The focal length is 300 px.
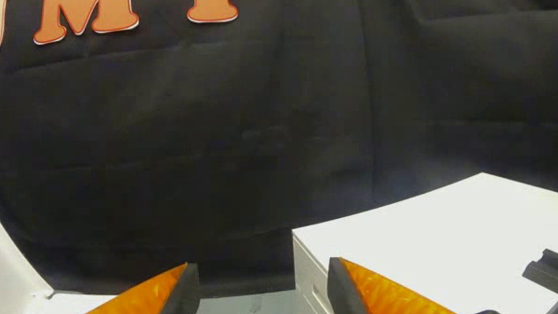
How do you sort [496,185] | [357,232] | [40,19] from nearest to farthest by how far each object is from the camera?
[357,232] → [496,185] → [40,19]

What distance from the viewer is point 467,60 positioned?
0.768 metres

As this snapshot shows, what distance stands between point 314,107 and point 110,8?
2.749 feet

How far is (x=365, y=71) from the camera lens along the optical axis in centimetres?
107.7

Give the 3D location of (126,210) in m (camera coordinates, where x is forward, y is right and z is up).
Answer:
(0.980, -0.544, -0.223)

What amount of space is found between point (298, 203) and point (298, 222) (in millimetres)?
90

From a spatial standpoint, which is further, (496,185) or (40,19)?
(40,19)

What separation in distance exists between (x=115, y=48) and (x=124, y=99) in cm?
20.1

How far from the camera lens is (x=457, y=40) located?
779mm

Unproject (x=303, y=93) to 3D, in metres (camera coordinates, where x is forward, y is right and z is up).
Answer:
(1.066, 0.090, 0.259)

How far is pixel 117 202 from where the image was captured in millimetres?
966

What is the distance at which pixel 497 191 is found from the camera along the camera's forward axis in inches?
20.88

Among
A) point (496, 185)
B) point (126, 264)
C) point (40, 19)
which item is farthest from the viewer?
point (126, 264)

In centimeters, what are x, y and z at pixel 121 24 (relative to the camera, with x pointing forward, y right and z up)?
(82.6, -52.1, 50.3)

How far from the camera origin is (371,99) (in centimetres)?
110.5

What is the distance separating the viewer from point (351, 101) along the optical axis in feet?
3.613

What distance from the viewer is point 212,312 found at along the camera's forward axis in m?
0.854

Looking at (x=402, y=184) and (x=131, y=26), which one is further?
(x=402, y=184)

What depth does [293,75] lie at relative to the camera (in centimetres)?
104.5

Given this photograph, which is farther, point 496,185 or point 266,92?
point 266,92

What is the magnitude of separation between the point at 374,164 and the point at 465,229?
0.771 metres

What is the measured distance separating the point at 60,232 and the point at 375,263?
1145mm

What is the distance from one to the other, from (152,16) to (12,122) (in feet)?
2.234
